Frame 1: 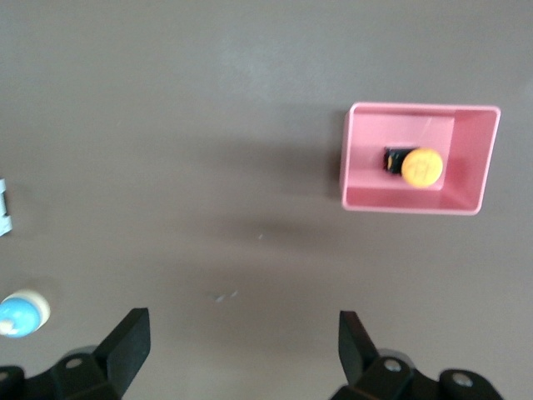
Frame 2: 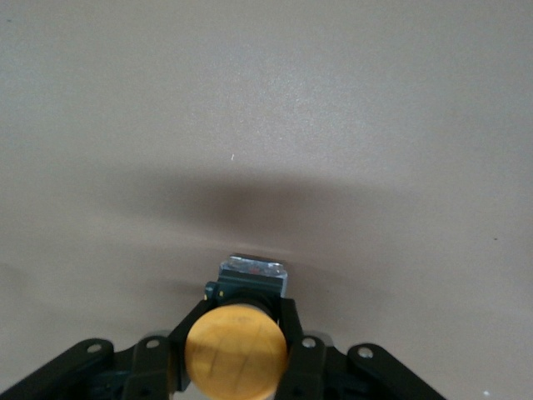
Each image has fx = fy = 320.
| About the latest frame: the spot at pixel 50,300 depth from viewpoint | 21 centimetres. |
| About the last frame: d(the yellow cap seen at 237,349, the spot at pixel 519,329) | 20 centimetres. |
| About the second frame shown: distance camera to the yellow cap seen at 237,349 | 12 centimetres. |
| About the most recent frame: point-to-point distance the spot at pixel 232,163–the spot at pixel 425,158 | 12 centimetres. |
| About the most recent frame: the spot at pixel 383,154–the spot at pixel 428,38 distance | 7 centimetres. |
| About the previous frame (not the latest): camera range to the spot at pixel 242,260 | 44 centimetres. |
